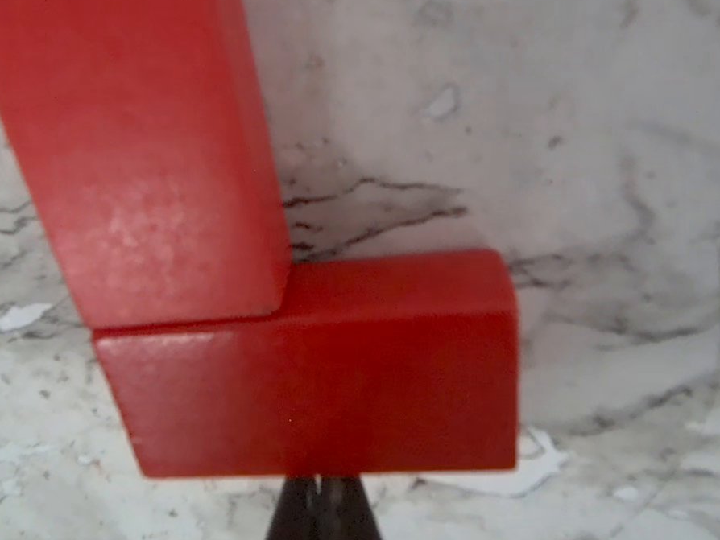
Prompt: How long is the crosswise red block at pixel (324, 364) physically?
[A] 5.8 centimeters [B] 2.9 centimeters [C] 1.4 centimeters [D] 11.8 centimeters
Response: [A] 5.8 centimeters

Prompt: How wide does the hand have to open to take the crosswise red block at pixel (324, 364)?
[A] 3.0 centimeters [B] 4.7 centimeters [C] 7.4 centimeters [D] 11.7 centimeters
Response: [A] 3.0 centimeters

